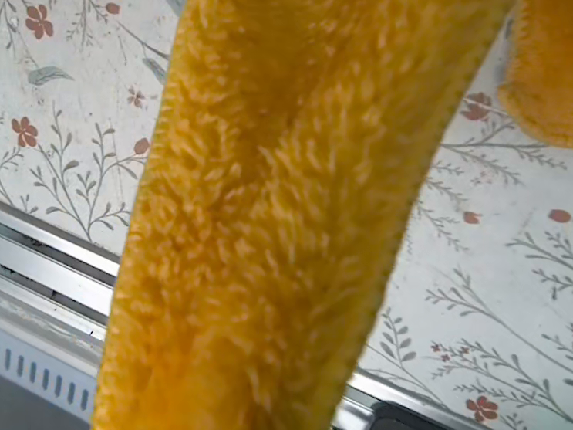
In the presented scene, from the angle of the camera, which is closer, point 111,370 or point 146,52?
point 111,370

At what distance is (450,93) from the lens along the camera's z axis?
0.10 meters

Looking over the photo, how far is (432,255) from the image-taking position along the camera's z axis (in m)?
0.27

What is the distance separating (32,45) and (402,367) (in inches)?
10.61

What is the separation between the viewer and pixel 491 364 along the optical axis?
11.24 inches

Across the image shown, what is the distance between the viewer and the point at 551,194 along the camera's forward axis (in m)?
0.25

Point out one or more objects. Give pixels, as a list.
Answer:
- held insole [291, 146]

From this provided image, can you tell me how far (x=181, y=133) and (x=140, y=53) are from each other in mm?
194

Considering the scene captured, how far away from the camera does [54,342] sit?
0.35m

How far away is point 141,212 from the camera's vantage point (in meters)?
0.10

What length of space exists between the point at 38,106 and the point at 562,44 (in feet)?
0.88

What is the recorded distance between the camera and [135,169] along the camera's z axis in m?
0.29

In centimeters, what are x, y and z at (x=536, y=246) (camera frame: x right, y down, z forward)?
(11.6, 1.3, 26.2)

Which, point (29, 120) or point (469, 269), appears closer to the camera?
point (469, 269)

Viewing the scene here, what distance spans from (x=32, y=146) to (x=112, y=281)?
93 millimetres

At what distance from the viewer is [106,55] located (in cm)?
27.5

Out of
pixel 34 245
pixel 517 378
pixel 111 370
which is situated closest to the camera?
pixel 111 370

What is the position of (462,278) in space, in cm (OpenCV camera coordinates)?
(8.6, 2.9, 27.4)
